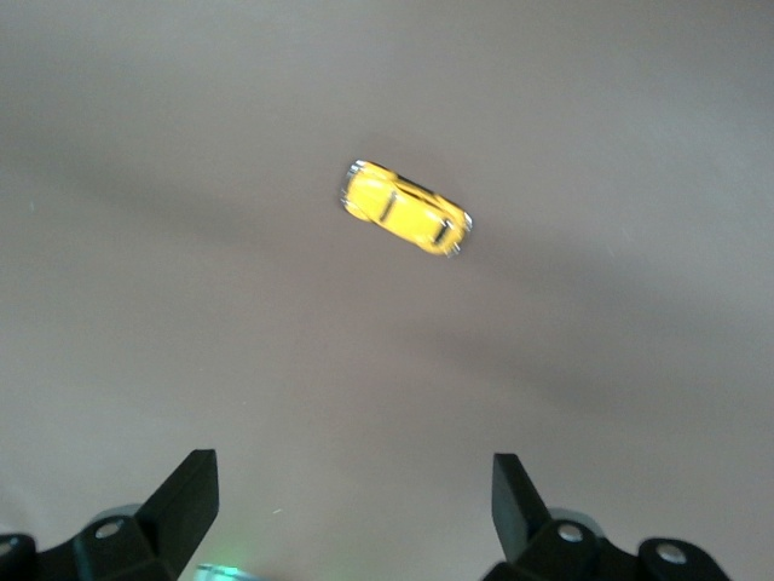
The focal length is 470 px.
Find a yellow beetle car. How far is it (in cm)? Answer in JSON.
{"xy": [380, 196], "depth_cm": 38.5}
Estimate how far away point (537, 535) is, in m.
0.11
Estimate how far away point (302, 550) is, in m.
0.57
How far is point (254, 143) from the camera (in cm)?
40.3
